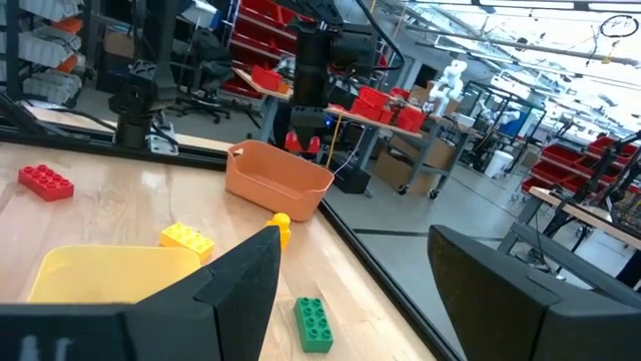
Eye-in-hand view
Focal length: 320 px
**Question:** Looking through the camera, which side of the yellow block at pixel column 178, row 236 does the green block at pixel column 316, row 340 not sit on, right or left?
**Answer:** Left

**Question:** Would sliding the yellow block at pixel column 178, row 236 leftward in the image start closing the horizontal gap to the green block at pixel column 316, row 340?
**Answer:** No

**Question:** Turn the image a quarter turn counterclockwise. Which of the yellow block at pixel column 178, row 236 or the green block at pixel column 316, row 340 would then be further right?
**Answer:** The green block

